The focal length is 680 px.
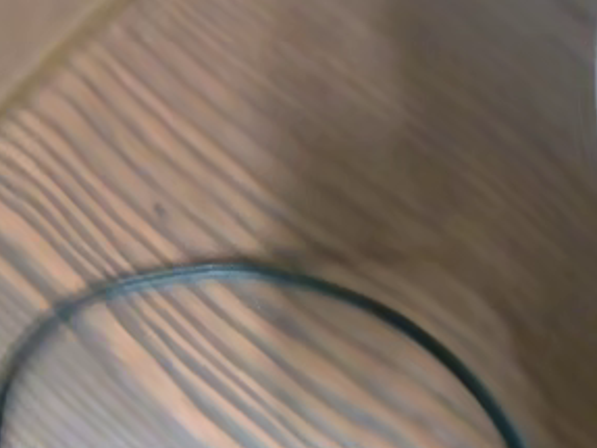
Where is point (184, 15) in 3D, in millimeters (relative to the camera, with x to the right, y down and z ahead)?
(-41, -73, 248)

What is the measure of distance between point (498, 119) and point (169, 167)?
116 millimetres

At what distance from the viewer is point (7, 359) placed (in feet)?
0.71

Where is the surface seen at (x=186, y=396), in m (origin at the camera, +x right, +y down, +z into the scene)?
(-0.036, 0.056, 0.214)

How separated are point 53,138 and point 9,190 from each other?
2.3 cm

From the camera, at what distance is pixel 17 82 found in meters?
0.24

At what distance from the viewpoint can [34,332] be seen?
21.9 cm

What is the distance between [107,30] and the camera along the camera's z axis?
0.25 meters

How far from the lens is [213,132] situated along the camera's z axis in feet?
0.78

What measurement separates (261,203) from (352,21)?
75 mm

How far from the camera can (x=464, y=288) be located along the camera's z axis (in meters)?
0.23

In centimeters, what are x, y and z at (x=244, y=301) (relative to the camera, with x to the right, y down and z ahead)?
(-1.8, 2.6, 22.3)

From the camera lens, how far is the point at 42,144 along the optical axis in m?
0.23

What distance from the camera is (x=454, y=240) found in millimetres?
229

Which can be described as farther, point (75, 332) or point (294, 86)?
point (294, 86)

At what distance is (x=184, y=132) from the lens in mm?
237

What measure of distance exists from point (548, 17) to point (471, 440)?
154mm

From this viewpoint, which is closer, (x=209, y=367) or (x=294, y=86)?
(x=209, y=367)

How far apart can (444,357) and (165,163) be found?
0.374ft

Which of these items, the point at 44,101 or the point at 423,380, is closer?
the point at 423,380

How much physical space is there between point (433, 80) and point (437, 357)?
98 millimetres
